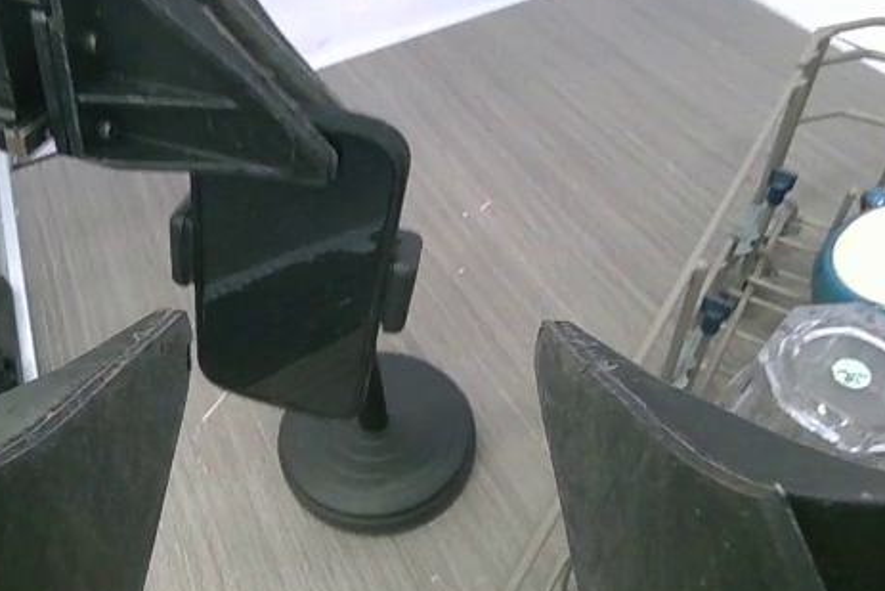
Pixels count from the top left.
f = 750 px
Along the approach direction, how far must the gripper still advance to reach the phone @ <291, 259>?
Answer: 0.083 m
